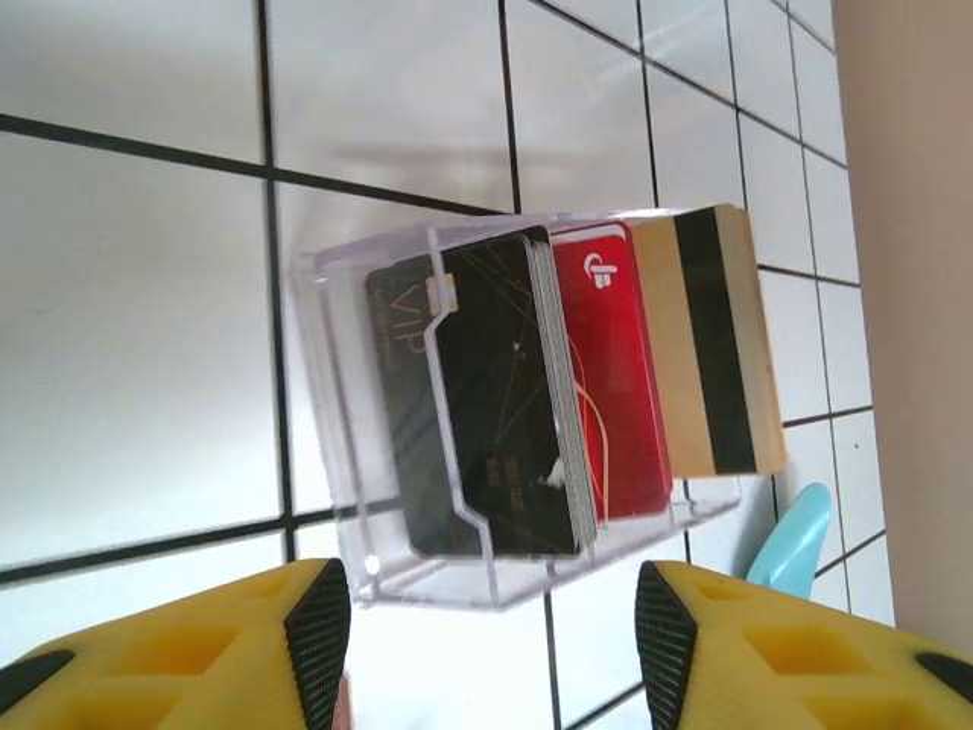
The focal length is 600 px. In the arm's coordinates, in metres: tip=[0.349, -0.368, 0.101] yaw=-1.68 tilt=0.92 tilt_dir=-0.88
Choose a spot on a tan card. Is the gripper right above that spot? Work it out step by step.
Tan card: at (715, 335)
Spot straight below the gripper: (258, 530)
Gap right in the picture ≈ 0.112 m
Gap up in the picture ≈ 0.058 m
Picture right, in the arm's axes = (cos(yaw), sin(yaw)) = (cos(-1.68), sin(-1.68)) = (-0.109, -0.994)
Picture up, in the arm's axes = (-sin(yaw), cos(yaw)) = (0.994, -0.109)
Move = gap right × picture right + gap up × picture up = 0.112 × (-0.109, -0.994) + 0.058 × (0.994, -0.109) = (0.045, -0.118) m
Goal = tip + move = (0.349, -0.368) + (0.045, -0.118) = (0.394, -0.486) m
Length of the move = √(0.045² + (-0.118)²) = 0.126 m
Lined up (within 0.02 m)? 0.126 ≥ 0.02, so no
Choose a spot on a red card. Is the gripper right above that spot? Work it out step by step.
Red card: at (616, 365)
Spot straight below the gripper: (258, 530)
Gap right in the picture ≈ 0.081 m
Gap up in the picture ≈ 0.047 m
Picture right, in the arm's axes = (cos(yaw), sin(yaw)) = (cos(-1.68), sin(-1.68)) = (-0.109, -0.994)
Picture up, in the arm's axes = (-sin(yaw), cos(yaw)) = (0.994, -0.109)
Move = gap right × picture right + gap up × picture up = 0.081 × (-0.109, -0.994) + 0.047 × (0.994, -0.109) = (0.038, -0.086) m
Goal = tip + move = (0.349, -0.368) + (0.038, -0.086) = (0.387, -0.454) m
Length of the move = √(0.038² + (-0.086)²) = 0.094 m
Lined up (within 0.02 m)? 0.094 ≥ 0.02, so no
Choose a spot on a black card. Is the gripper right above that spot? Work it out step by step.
Black card: at (487, 396)
Spot straight below the gripper: (258, 530)
Gap right in the picture ≈ 0.044 m
Gap up in the picture ≈ 0.036 m
Picture right, in the arm's axes = (cos(yaw), sin(yaw)) = (cos(-1.68), sin(-1.68)) = (-0.109, -0.994)
Picture up, in the arm's axes = (-sin(yaw), cos(yaw)) = (0.994, -0.109)
Move = gap right × picture right + gap up × picture up = 0.044 × (-0.109, -0.994) + 0.036 × (0.994, -0.109) = (0.031, -0.048) m
Goal = tip + move = (0.349, -0.368) + (0.031, -0.048) = (0.380, -0.416) m
Length of the move = √(0.031² + (-0.048)²) = 0.057 m
Lined up (within 0.02 m)? 0.057 ≥ 0.02, so no
